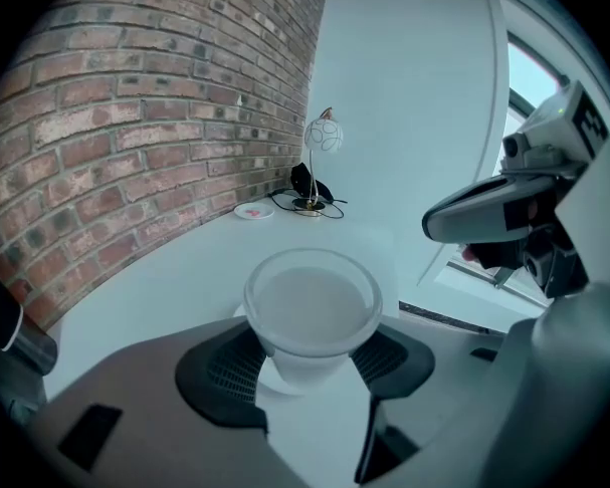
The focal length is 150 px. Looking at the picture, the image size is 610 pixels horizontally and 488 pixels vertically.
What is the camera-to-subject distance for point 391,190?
0.750 metres

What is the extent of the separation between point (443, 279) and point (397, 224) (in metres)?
0.628

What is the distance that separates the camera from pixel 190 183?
0.355 metres

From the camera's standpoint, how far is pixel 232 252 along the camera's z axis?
36.2 cm

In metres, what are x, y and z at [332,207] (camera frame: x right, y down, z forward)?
(0.132, -0.179, 0.717)

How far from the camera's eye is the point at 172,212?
33.4 centimetres

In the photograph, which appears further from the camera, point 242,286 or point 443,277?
point 443,277

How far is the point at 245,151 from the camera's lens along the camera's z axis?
49.2cm

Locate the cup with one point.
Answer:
(314, 305)

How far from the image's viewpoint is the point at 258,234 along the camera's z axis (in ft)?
1.454

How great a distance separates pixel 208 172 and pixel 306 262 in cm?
49.5

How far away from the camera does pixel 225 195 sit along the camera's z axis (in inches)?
19.41

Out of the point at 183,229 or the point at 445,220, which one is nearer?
the point at 445,220

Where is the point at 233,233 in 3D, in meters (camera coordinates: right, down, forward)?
(-0.213, -0.031, 0.430)

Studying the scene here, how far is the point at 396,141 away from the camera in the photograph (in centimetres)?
62.2

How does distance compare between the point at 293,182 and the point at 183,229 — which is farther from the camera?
the point at 293,182

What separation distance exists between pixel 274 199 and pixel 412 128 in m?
0.797

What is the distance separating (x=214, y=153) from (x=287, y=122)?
1.475 ft

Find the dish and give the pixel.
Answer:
(241, 309)
